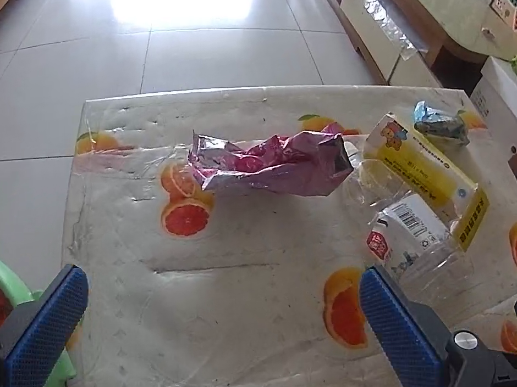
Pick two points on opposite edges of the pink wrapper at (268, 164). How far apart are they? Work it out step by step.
Real size ≈ 13.7 cm
Edge pixels: (190, 166), (351, 162)
Size in pixels = sqrt((351 - 190)^2 + (166 - 162)^2) = 161 px
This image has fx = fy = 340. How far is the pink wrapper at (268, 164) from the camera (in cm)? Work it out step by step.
Distance = focal length * real size / size in pixels = 340 * 13.7 / 161 = 28.9 cm
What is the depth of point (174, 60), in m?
1.105
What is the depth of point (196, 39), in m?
1.179
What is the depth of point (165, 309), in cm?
24.8
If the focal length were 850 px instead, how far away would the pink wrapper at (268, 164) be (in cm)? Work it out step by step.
Distance = focal length * real size / size in pixels = 850 * 13.7 / 161 = 72.3 cm
